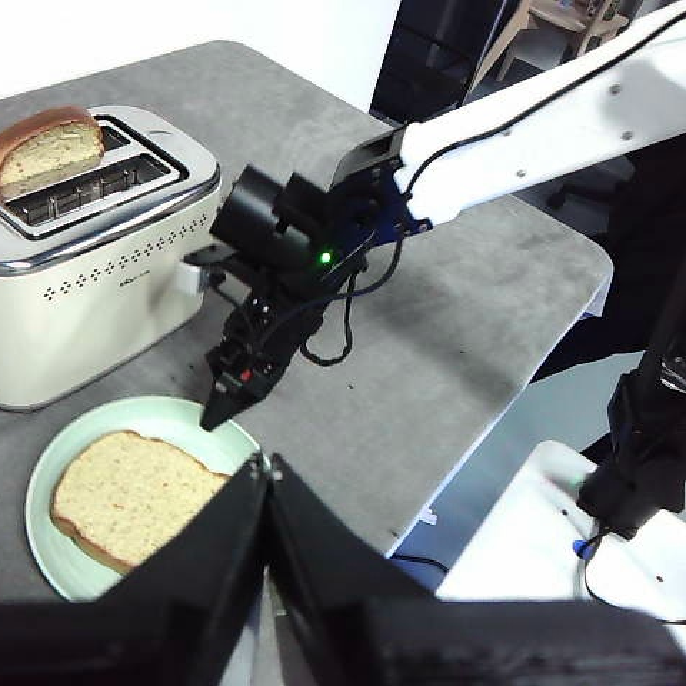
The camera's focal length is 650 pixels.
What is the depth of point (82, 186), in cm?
51.6
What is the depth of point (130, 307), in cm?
56.8
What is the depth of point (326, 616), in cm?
7.1
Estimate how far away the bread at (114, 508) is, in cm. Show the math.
Physical size: about 11.0 cm
Edge pixels: (80, 546), (172, 446)
Size in the image = sqrt((172 - 80)^2 + (546 - 446)^2) = 136 px
Distance = focal length * physical size / size in the image = 650 * 11.0 / 136 = 52.6 cm
